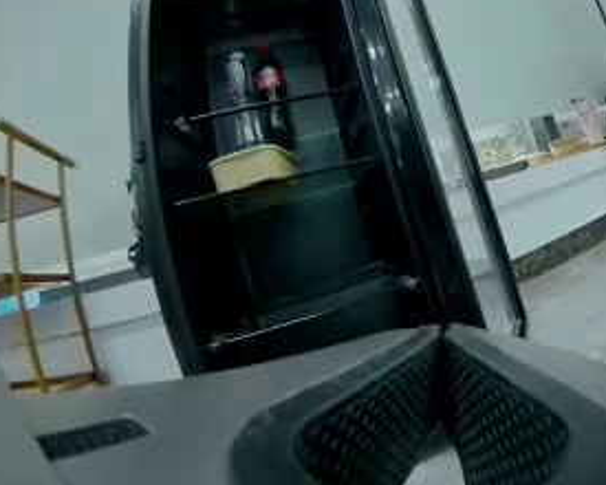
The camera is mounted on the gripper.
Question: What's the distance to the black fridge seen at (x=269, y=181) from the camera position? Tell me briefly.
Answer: Roughly 0.484 m from the viewpoint.

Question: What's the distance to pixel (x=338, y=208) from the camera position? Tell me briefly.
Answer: Roughly 0.761 m from the viewpoint.

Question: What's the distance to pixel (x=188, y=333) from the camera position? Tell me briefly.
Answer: Roughly 0.466 m from the viewpoint.

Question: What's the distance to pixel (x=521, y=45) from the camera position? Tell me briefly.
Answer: Roughly 1.172 m from the viewpoint.

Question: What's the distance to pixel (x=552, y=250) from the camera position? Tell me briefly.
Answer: Roughly 0.964 m from the viewpoint.

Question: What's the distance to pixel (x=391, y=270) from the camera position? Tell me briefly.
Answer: Roughly 0.616 m from the viewpoint.

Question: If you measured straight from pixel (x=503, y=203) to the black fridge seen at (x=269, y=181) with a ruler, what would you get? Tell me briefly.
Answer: Straight line: 0.847 m.

